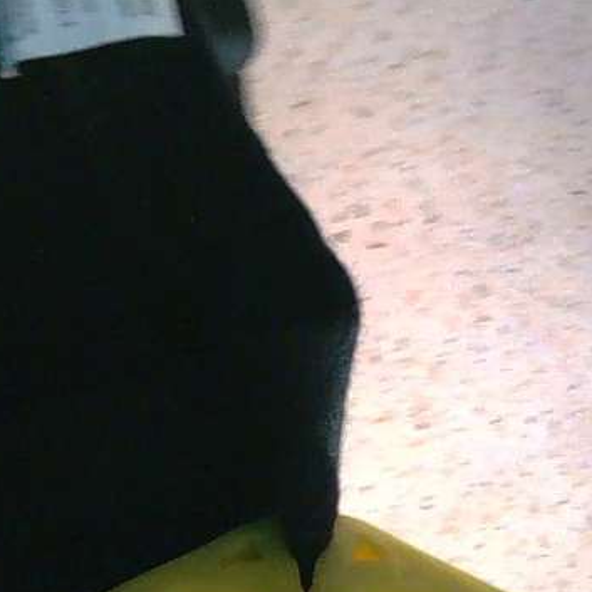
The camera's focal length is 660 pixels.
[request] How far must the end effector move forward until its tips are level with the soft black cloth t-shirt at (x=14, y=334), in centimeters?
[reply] 3.7 cm.
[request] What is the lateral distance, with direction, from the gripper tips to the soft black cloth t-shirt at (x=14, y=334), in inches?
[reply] Left 2.1 in.
